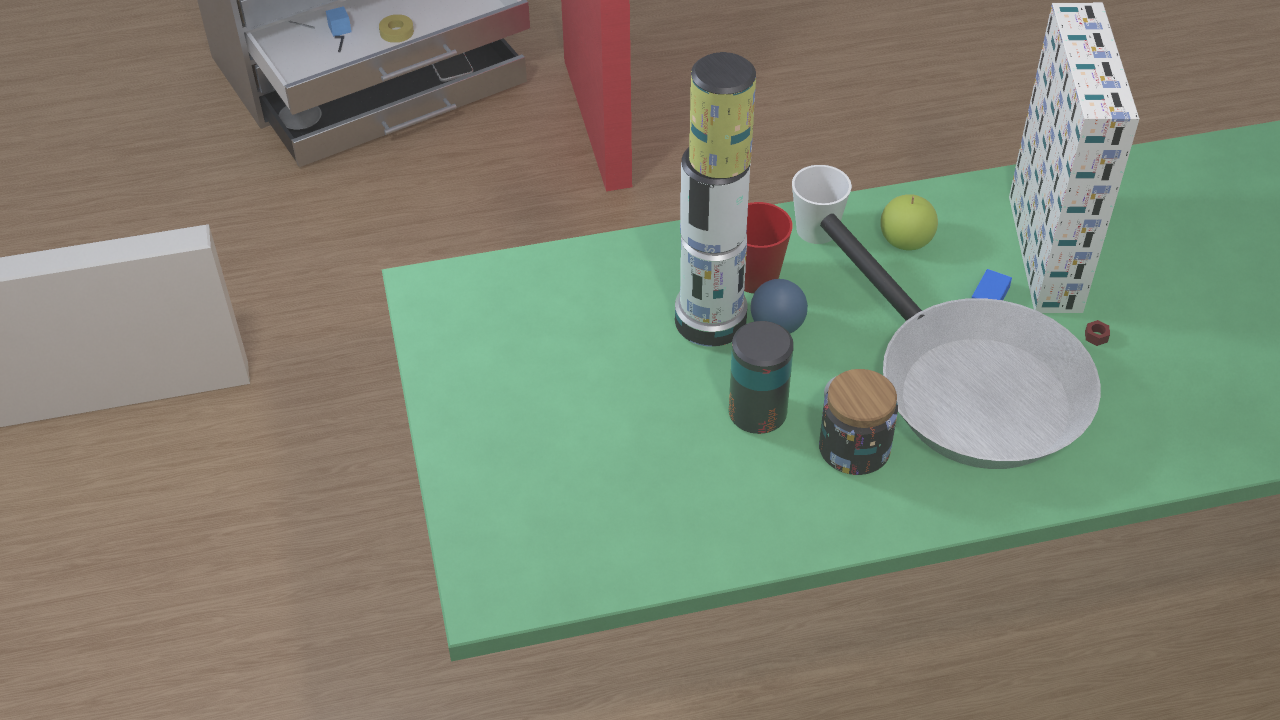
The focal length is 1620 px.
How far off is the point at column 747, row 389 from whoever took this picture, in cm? 175
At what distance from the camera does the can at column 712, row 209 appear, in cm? 174
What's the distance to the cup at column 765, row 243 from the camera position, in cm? 196
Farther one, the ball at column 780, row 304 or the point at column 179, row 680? point at column 179, row 680
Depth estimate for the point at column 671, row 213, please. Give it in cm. 322
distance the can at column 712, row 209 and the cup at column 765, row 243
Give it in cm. 24
